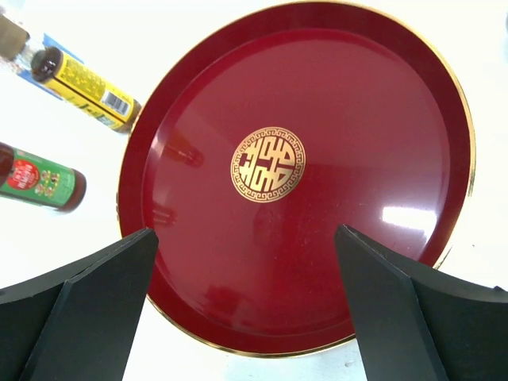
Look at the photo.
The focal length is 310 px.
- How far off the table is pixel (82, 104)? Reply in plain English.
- It's 64 mm up.
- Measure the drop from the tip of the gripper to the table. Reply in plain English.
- The tips are 110 mm up.
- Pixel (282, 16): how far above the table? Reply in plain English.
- It's 18 mm up.
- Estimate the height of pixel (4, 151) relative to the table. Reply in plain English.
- It's 90 mm up.
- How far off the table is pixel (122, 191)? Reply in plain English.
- Its height is 24 mm.
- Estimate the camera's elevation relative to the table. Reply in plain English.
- The camera is at 244 mm.
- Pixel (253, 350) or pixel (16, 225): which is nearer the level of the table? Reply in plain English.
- It's pixel (16, 225).
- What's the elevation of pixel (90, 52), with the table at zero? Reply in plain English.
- It's 0 mm up.
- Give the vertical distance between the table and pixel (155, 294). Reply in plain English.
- It's 21 mm up.
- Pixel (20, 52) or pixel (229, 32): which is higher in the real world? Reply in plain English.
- It's pixel (20, 52).
